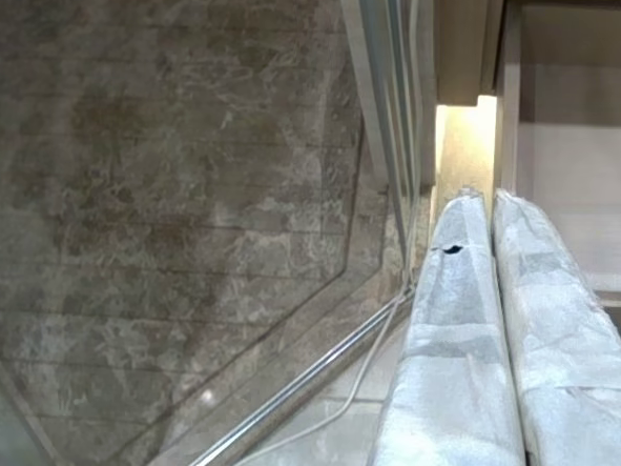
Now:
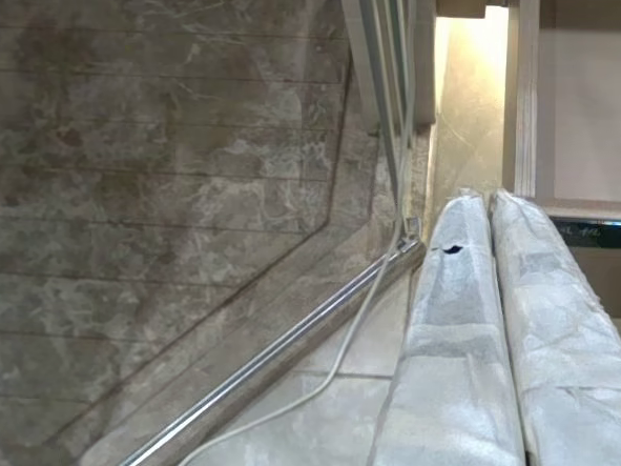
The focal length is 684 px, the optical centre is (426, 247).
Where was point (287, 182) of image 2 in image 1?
[309, 235]
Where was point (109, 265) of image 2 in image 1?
[160, 307]
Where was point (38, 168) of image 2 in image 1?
[96, 222]
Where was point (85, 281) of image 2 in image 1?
[140, 320]
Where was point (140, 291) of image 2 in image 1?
[187, 330]
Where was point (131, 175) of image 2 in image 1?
[176, 228]
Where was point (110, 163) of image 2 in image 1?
[158, 218]
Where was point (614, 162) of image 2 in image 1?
[581, 233]
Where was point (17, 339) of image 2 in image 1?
[84, 370]
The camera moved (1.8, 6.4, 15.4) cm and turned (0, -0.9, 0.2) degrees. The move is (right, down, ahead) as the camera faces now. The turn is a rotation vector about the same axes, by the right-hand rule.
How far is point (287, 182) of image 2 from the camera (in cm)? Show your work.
Match in image 1: (309, 235)
Lens distortion: small
With the camera's turn undone = (309, 235) rotated by (0, 0.9, -0.2) degrees = (320, 235)
Shift in y = 235 − 182 = 53 px
Pixels from centre = 235 − 247 = -12 px
Depth = (focal length × move down − pixels from centre × move ahead) / shift = (684 × 6.4 − (-12) × 15.4) / 53 = (4377.6 − (-184.8)) / 53 = 4562.4 / 53 = 86.1 cm
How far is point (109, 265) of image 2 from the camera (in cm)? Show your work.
Match in image 1: (160, 307)
Lens distortion: small
With the camera's turn undone = (160, 307) rotated by (0, 0.9, -0.2) degrees = (173, 308)
Shift in x = 173 − 109 = 64 px
Pixels from centre = 173 − 426 = -253 px
Depth = (focal length × move right − pixels from centre × move ahead) / shift = (684 × 1.8 − (-253) × 15.4) / 64 = (1231.2 − (-3896.2)) / 64 = 5127.4 / 64 = 80.1 cm
